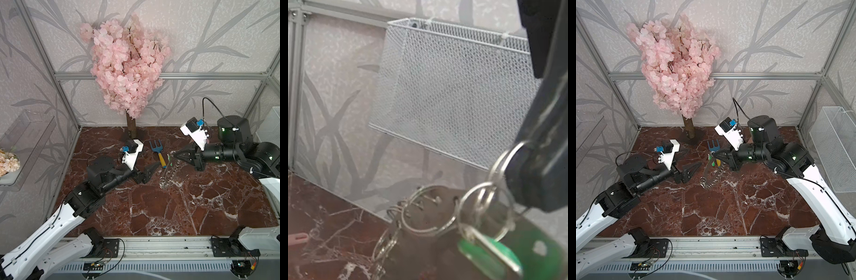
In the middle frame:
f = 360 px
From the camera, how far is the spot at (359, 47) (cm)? The spot at (359, 47) sits 82.1 cm from the camera.
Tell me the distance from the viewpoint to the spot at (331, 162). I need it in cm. Seen from the camera, the spot at (331, 162) lies at a depth of 92.7 cm.
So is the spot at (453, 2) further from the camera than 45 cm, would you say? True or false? true
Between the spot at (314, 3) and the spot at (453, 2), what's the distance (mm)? The direct distance between the spot at (314, 3) and the spot at (453, 2) works out to 291 mm.
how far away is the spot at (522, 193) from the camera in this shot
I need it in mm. Along the camera's viewing axis, the spot at (522, 193) is 124 mm out.
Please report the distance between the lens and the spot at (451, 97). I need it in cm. In this image, the depth of the spot at (451, 97) is roughly 73.0 cm.
